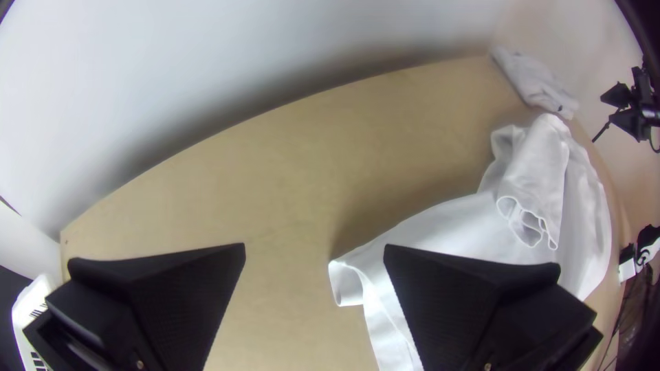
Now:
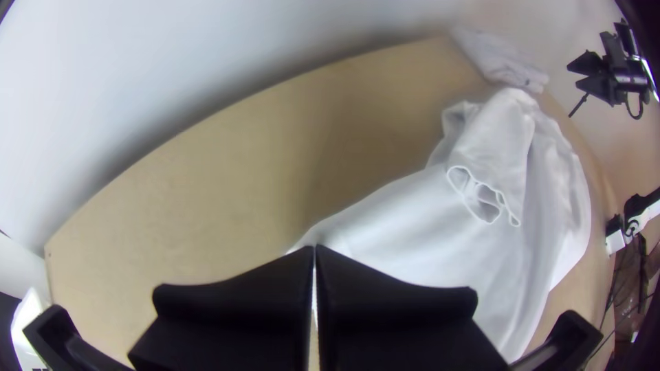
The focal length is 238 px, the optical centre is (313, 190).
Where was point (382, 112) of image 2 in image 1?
[434, 127]
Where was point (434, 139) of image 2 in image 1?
[485, 160]
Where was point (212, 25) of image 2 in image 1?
[256, 17]
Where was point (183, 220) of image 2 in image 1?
[217, 223]
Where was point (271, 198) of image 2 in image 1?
[321, 208]
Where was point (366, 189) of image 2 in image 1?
[420, 207]
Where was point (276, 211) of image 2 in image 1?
[326, 224]
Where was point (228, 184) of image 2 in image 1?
[273, 188]
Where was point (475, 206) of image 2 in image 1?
[520, 230]
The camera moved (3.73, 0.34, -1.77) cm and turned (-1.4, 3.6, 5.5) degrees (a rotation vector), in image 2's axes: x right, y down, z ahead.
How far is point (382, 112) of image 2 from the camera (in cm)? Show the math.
Match in image 1: (434, 127)
Lens distortion: too large to triangulate
Depth ≈ 29.2 cm
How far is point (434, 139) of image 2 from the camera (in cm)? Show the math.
Match in image 1: (485, 160)
Lens distortion: too large to triangulate
Depth ≈ 27.5 cm
